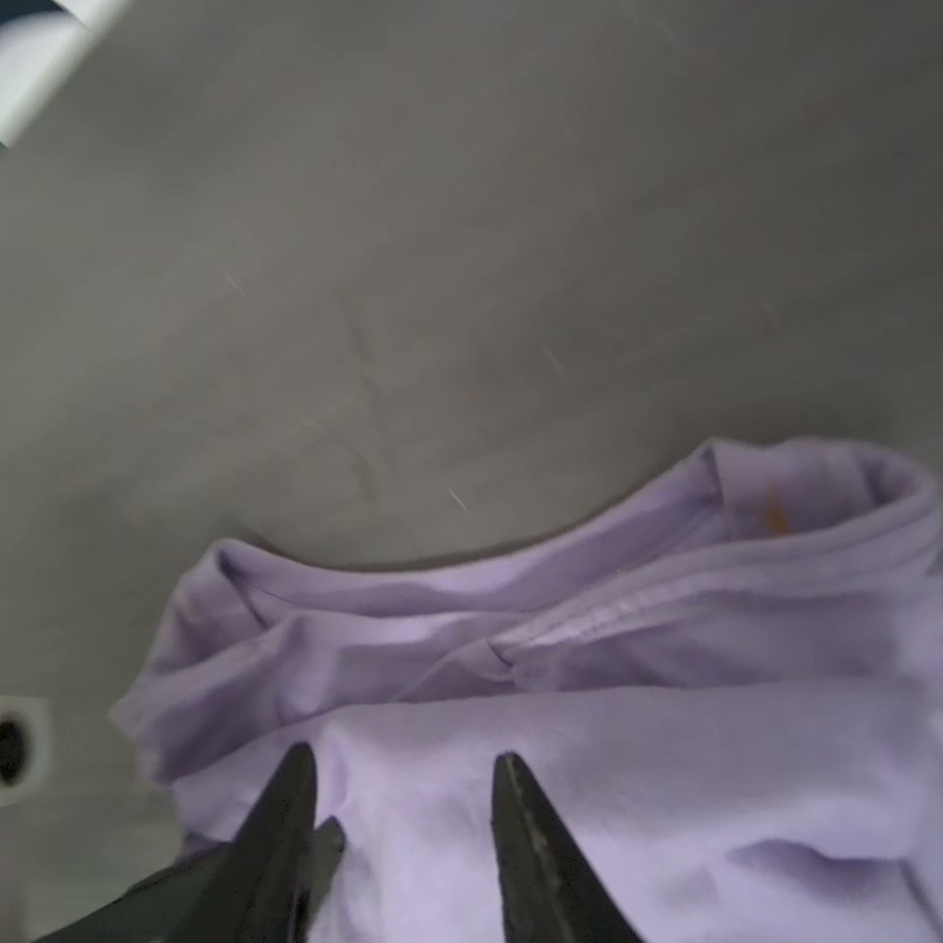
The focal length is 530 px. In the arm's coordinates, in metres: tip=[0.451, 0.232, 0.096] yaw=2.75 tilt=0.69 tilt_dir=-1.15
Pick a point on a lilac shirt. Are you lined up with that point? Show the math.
Lilac shirt: at (712, 656)
Going straight down, the gripper lands at: (530, 650)
Offset right in the picture ≈ 0.047 m
Offset up in the picture ≈ 0.004 m
Picture right, in the arm's axes = (cos(yaw), sin(yaw)) = (cos(2.75), sin(2.75)) = (-0.924, 0.382)
Picture up, in the arm's axes = (-sin(yaw), cos(yaw)) = (-0.382, -0.924)
Move = offset right * picture right + offset up * picture up = 0.047 * (-0.924, 0.382) + 0.004 * (-0.382, -0.924) = (-0.045, 0.014) m
New position = tip + move = (0.451, 0.232) + (-0.045, 0.014) = (0.406, 0.246) m
Length of the move = sqrt((-0.045)^2 + 0.014^2) = 0.047 m
Lined up (within 0.02 m)? 0.047 >= 0.02, so no
